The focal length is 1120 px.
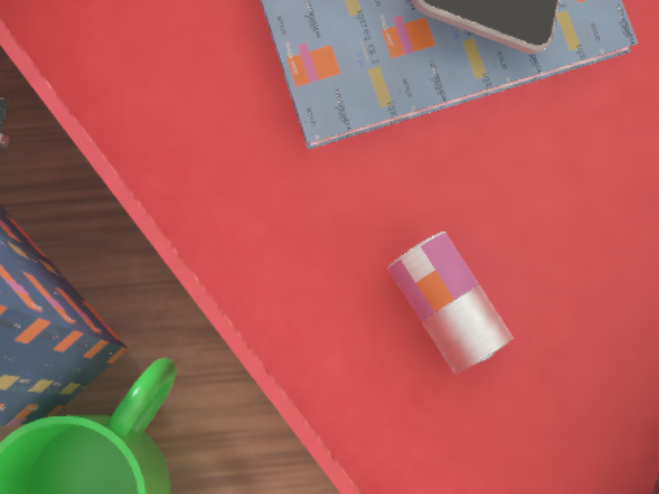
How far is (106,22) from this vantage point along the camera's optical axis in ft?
1.88

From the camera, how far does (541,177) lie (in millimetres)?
563

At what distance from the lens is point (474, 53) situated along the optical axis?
557 millimetres

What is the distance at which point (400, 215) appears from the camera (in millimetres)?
559

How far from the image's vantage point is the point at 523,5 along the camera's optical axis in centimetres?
53.8

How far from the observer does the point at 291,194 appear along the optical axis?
0.56 meters

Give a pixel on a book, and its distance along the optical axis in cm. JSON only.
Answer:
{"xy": [373, 28], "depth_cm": 55.8}

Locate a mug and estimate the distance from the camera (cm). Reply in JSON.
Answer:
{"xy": [76, 491], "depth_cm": 53.6}

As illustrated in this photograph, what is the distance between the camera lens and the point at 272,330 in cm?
55.0

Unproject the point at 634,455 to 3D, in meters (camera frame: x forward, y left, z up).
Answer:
(0.544, -0.147, -0.101)

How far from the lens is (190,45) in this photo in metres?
0.57

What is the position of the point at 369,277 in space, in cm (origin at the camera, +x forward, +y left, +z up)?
(55.5, -2.0, -1.5)
